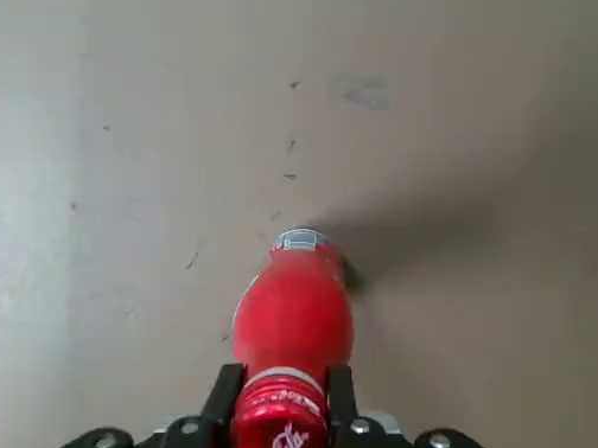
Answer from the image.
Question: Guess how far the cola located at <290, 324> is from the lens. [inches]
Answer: 6.5 in

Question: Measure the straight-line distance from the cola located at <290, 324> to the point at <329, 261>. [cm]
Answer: 9.5 cm

